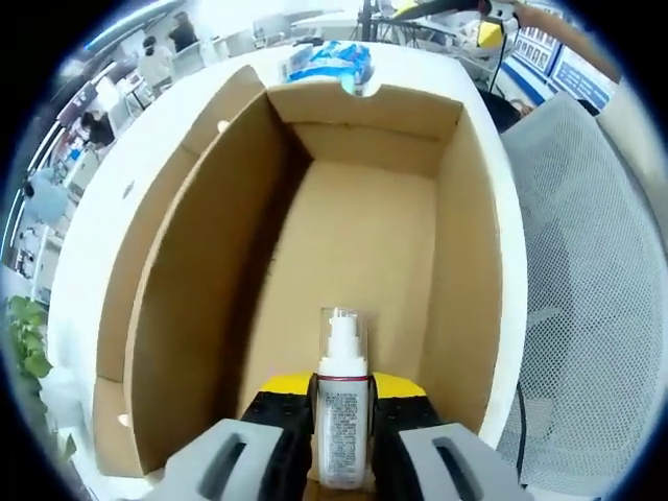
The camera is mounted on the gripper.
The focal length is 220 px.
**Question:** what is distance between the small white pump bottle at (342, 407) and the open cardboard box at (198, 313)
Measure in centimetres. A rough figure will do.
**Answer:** Straight line: 11 cm.

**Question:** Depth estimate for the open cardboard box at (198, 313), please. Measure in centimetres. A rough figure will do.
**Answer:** Around 12 cm.

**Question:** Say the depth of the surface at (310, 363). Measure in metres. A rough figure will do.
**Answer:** 0.14 m or so.

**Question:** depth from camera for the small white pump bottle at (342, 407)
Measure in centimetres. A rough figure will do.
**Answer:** That's 10 cm.

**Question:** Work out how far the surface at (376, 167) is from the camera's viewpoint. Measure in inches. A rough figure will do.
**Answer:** That's 8 in.

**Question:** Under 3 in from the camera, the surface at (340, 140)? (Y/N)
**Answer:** N

